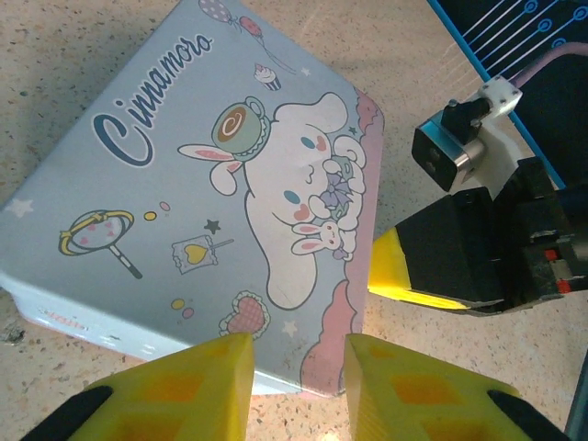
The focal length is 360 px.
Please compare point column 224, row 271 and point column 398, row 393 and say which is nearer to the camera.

point column 398, row 393

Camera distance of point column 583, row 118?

54.2 centimetres

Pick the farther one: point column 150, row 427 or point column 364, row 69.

point column 364, row 69

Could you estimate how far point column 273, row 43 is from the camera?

19.2 centimetres

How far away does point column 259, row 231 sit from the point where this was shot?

13.9 centimetres

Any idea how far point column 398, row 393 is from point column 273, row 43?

18.2 centimetres

